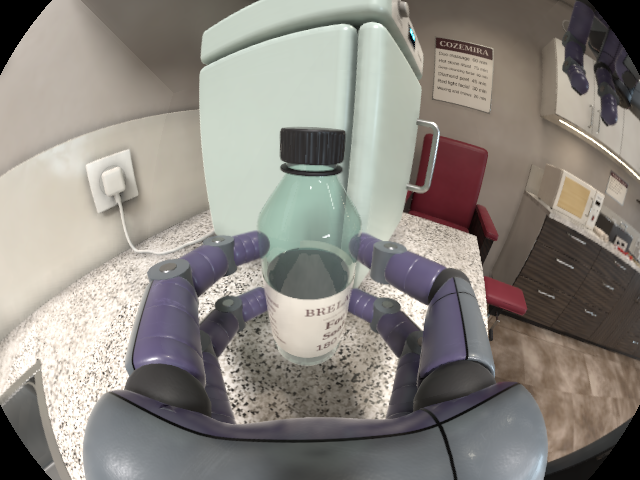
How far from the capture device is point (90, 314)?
0.159 metres

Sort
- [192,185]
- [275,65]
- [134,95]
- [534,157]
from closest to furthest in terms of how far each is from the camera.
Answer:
1. [275,65]
2. [134,95]
3. [192,185]
4. [534,157]

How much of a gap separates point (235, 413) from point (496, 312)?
3.951 feet

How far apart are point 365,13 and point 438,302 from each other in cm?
19.0

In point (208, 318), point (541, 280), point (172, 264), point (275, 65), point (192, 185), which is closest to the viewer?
point (172, 264)

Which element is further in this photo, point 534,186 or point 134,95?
point 534,186

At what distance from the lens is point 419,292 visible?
9.2cm

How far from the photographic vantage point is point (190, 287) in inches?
2.94

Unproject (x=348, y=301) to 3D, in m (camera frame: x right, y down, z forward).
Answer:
(0.019, 0.041, 0.139)

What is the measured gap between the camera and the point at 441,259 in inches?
12.38

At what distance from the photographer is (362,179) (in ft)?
0.521

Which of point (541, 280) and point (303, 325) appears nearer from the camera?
point (303, 325)

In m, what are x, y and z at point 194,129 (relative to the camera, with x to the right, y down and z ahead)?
(-0.245, -0.215, 0.336)

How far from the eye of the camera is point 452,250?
1.113ft

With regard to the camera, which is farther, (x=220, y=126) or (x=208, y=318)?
(x=220, y=126)

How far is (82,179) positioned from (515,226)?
7.195 ft

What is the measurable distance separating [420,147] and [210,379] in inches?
73.02

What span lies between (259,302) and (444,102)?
6.021 feet

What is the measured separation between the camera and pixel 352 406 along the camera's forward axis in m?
0.135

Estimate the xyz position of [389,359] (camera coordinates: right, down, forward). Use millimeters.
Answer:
(64, 111, 173)

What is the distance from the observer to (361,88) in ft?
0.412

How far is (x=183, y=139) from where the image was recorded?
32.4 cm
